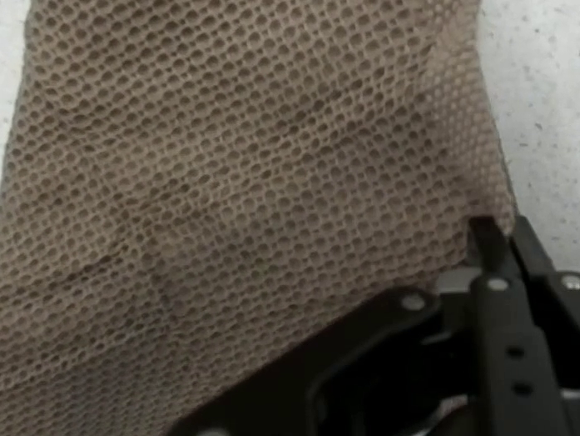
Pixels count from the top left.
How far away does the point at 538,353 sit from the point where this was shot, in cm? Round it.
About 9 centimetres from the camera.
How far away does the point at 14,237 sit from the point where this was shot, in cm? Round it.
About 23 centimetres from the camera.
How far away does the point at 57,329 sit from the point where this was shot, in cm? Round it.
About 23 centimetres from the camera.
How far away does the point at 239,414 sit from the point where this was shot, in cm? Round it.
About 9 centimetres from the camera.
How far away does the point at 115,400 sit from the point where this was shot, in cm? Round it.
About 24 centimetres from the camera.
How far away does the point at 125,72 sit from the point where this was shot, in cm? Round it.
About 21 centimetres from the camera.
